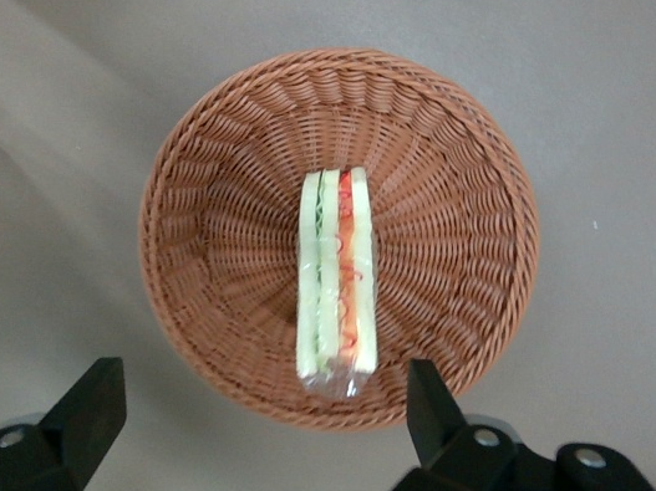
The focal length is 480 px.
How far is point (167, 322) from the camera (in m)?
0.377
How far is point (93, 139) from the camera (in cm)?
40.9
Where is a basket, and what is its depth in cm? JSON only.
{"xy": [214, 230], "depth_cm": 40.7}
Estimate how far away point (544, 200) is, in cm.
38.7
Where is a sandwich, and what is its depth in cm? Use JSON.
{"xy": [337, 280], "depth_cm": 32.0}
